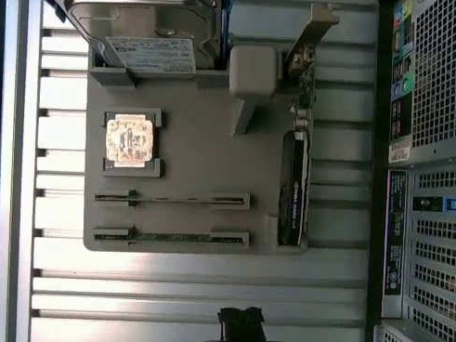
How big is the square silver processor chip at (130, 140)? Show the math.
True size ≈ 4.9 cm
Edge pixels: (130, 114), (130, 166)
Apparent size = 166 - 114 = 52 px
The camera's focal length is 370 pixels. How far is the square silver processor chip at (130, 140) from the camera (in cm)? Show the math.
Distance from the camera = focal length * true size / apparent size = 370 * 4.9 / 52 = 34.9 cm
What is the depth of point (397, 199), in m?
0.350
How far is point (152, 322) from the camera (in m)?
0.362
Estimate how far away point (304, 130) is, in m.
0.290
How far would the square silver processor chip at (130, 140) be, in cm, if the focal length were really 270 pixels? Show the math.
Distance from the camera = focal length * true size / apparent size = 270 * 4.9 / 52 = 25.4 cm
